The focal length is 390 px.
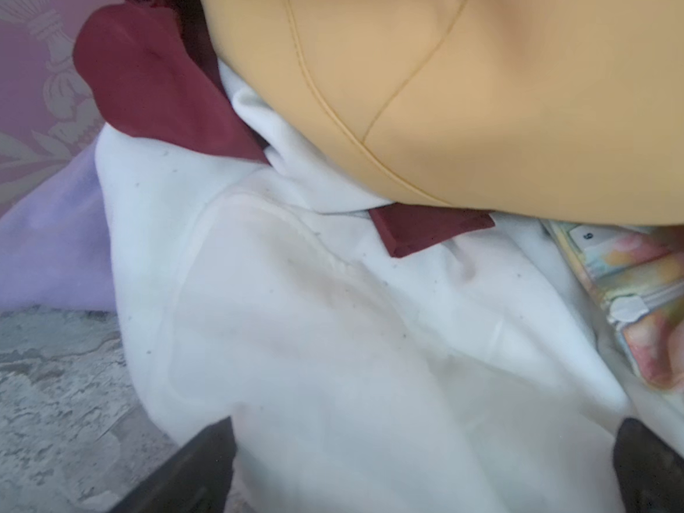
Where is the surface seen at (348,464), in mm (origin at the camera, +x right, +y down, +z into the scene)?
(3, 43, 93)

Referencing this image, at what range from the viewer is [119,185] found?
0.487 ft

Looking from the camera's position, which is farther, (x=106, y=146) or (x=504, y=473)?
(x=106, y=146)

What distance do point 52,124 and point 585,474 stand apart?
1.129ft

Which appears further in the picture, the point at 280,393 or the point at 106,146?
the point at 106,146

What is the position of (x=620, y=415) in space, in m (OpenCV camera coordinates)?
(0.079, 0.043, 0.102)

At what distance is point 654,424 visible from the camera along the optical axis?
96mm

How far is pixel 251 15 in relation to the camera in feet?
0.373

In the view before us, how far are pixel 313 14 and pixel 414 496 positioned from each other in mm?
106

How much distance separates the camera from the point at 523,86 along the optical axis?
0.216 ft

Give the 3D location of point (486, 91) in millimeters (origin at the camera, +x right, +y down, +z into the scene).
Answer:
(29, -31, 72)

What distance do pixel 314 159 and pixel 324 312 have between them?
0.047m

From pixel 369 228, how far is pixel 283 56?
58 mm

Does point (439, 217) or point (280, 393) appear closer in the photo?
point (280, 393)

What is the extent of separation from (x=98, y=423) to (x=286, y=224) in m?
0.110

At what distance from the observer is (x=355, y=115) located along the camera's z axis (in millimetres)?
97

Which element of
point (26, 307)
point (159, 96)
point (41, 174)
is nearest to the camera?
point (159, 96)

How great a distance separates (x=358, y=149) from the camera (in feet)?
0.338

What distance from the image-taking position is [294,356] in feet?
0.339

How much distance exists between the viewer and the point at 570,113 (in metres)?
0.064

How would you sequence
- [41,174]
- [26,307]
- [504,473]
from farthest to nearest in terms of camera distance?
[41,174] → [26,307] → [504,473]

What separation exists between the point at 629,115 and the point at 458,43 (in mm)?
34

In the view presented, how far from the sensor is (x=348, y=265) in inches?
5.15
